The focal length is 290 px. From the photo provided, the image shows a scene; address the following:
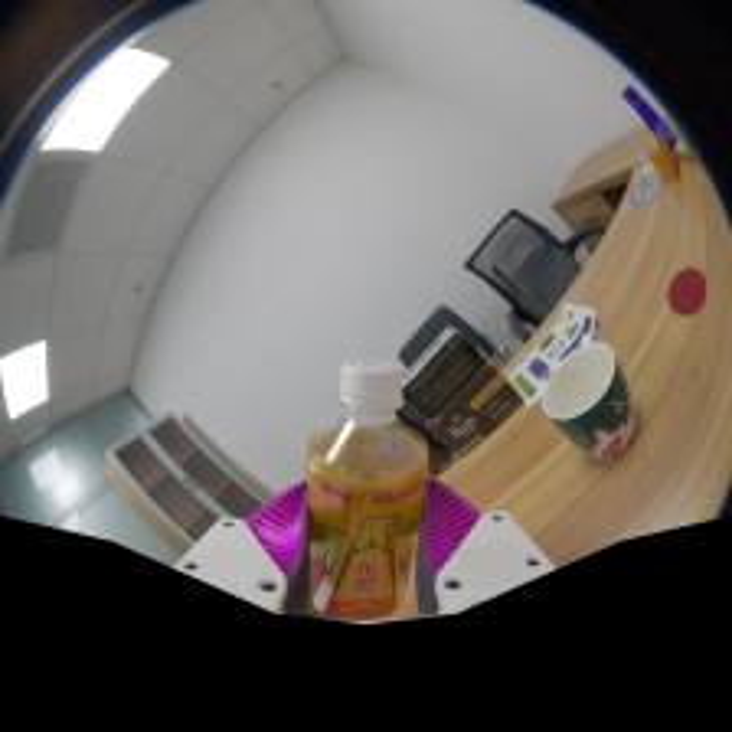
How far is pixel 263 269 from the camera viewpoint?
5.461 ft

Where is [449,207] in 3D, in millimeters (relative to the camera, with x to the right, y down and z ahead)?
(469, -904, 1420)

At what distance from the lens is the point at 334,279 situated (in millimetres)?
1617

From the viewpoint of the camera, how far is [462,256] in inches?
58.20

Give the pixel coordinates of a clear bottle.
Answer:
(364,491)

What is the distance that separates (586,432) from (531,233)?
46.22 inches

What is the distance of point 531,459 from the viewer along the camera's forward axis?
12.26 inches

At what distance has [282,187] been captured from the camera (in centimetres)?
152.4

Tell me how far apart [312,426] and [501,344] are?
4.299 ft

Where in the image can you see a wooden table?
(642, 361)

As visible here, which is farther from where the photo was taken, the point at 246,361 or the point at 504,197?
the point at 246,361

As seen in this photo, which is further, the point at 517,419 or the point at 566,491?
the point at 517,419

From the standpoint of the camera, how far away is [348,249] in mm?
1567

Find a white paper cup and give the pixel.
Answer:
[593, 400]

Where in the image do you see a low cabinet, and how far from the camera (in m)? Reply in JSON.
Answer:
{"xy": [171, 465], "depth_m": 1.589}

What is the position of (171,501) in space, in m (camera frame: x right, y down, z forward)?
(-1.313, 0.918, 1.391)

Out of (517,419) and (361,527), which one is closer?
(361,527)

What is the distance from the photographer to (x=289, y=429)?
6.214 ft

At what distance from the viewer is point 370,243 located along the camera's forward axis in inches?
60.63

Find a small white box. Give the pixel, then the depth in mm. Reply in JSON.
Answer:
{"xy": [570, 331], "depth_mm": 409}

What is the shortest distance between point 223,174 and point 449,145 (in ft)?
5.214

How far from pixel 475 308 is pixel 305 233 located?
1.101 m
